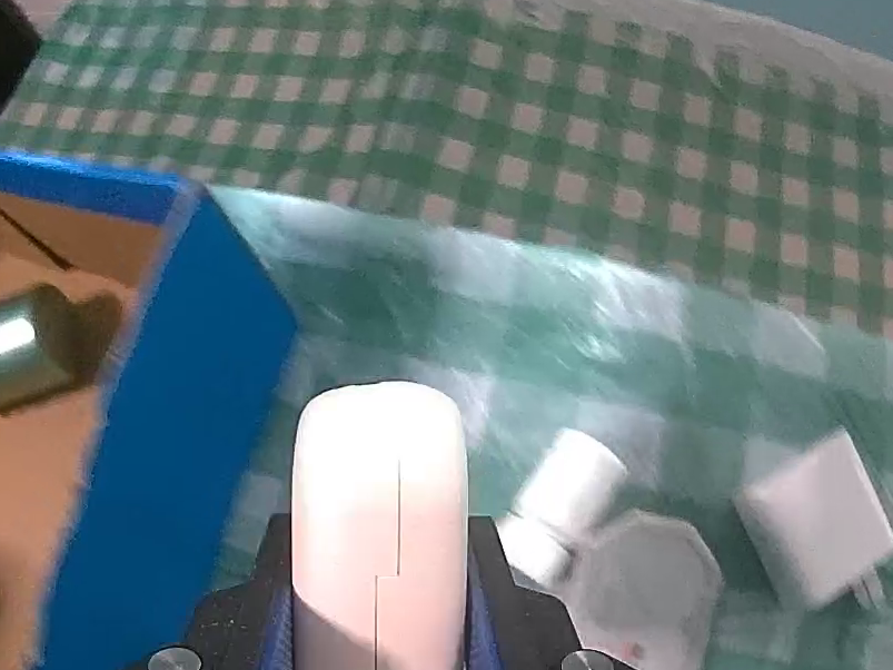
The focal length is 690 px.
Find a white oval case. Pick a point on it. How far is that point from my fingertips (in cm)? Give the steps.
Where the fingertips would meet: pixel (386, 555), depth ≈ 12.9 cm
White oval case: pixel (378, 581), depth ≈ 8.9 cm
Ahead = object depth - fingertip depth = 8.9 - 12.9 = -4.0 cm
Right of the fingertips ≈ -0.1 cm
Down from the fingertips ≈ -0.7 cm
Straight-line distance = sqrt(ahead^2 + right^2 + down^2) = sqrt((-4.0)^2 + (-0.1)^2 + (-0.7)^2) = 4.1 cm
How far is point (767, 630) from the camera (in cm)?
21.6
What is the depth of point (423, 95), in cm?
68.6
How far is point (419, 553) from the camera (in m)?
0.091
